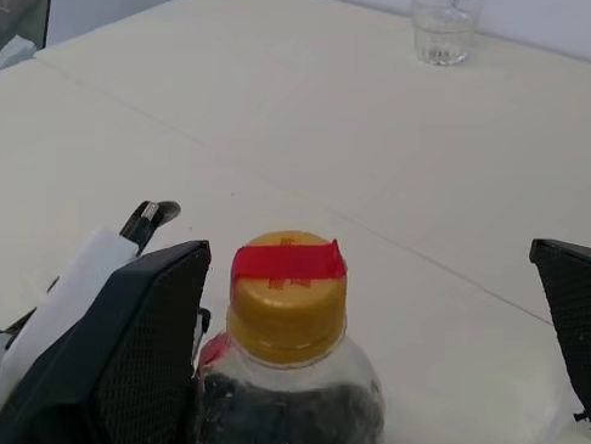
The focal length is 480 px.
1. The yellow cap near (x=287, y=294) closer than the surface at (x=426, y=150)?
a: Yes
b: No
a
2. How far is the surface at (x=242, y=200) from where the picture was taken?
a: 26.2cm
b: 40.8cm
b
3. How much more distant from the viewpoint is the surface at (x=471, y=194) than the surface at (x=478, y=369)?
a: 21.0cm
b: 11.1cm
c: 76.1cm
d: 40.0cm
b
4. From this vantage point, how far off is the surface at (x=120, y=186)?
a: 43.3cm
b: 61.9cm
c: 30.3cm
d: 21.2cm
a
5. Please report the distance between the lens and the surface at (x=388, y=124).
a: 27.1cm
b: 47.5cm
b
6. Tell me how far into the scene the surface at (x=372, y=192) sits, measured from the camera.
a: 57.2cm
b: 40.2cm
b
